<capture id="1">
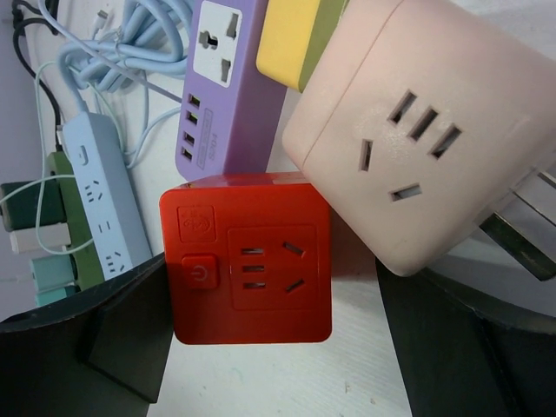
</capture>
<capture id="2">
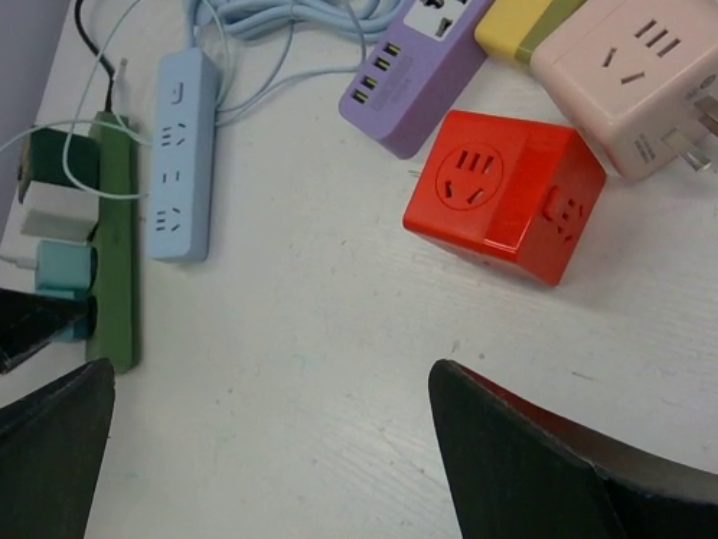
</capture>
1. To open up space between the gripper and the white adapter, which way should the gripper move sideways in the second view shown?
Left.
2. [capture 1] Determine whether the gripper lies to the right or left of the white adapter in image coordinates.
Left.
